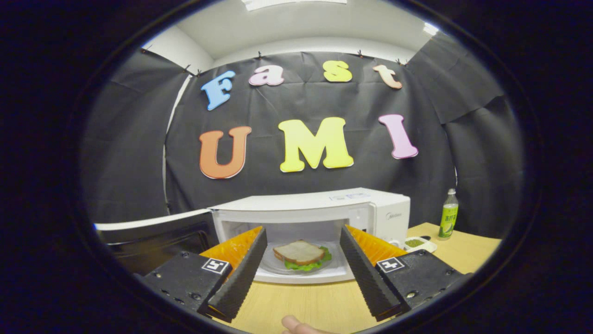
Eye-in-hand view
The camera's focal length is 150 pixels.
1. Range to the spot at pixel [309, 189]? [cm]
~69.6 cm.
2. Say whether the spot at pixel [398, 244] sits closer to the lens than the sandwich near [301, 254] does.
Yes.
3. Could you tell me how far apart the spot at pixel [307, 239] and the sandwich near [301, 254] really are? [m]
~0.134 m.
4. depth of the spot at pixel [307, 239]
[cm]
~47.8 cm.
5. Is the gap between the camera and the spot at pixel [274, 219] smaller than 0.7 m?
Yes.
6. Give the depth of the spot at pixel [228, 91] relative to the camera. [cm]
~76.9 cm.
